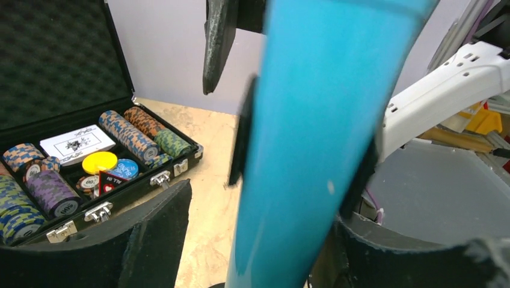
the round chip at pixel (59, 200) distance from lens ... 32 centimetres
required lateral move for the round chip at pixel (59, 200) ... left
